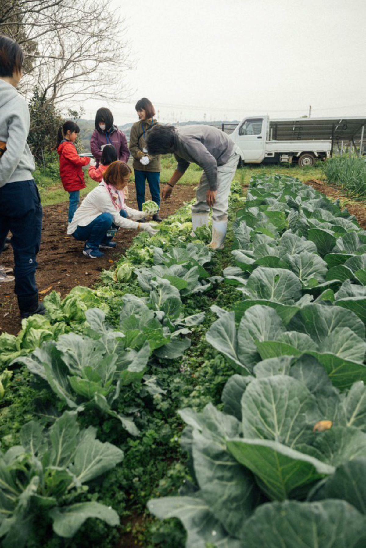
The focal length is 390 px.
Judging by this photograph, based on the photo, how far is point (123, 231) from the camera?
22.2 feet

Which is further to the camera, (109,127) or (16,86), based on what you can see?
(109,127)

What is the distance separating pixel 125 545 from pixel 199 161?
11.9 ft

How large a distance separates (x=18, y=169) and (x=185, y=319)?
5.50 feet

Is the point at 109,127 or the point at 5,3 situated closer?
the point at 109,127

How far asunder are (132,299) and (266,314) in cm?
110

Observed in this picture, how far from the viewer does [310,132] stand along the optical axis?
21.2 meters

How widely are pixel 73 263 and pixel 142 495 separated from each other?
361 cm

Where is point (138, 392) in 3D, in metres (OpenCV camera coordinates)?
(-0.24, 0.63, 2.08)

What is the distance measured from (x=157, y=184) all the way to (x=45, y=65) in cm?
1199

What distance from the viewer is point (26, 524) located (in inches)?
54.0

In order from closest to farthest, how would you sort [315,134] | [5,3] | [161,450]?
1. [161,450]
2. [5,3]
3. [315,134]

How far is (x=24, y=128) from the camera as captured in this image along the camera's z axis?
2.83 meters

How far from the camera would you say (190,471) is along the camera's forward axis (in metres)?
1.50

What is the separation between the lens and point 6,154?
276 centimetres

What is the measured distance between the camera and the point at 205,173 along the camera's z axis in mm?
4566

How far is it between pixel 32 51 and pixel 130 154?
1031cm

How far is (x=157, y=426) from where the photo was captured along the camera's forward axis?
1.98m

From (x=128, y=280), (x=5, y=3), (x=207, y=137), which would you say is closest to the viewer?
(x=128, y=280)

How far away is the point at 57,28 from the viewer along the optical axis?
1171 centimetres

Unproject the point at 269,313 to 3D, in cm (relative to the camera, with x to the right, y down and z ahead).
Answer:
(43, 20, 196)

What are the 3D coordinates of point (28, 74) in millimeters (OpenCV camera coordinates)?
(-5934, -7641, 15039)

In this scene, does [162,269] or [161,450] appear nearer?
[161,450]
